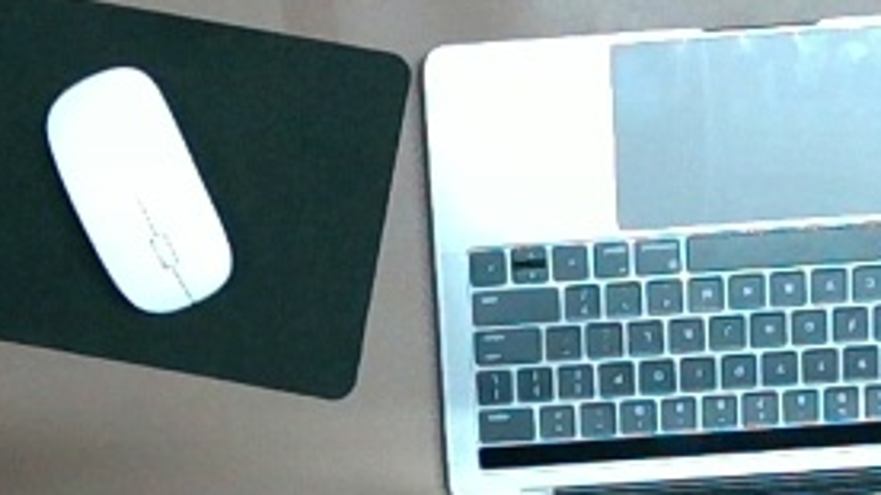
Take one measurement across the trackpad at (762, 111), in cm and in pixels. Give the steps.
Physical size ≈ 8.4 cm
Edge pixels: (758, 32), (768, 220)
Apparent size = √((768 - 758)² + (220 - 32)²) = 188 px
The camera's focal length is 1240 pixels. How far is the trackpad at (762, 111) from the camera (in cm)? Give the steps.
Distance = focal length · physical size / apparent size = 1240 · 8.4 / 188 = 55.4 cm
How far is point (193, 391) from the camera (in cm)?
58.2
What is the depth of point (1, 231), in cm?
57.5
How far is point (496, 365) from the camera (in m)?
0.571
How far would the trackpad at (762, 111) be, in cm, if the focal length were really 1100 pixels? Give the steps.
Distance = focal length · physical size / apparent size = 1100 · 8.4 / 188 = 49.1 cm
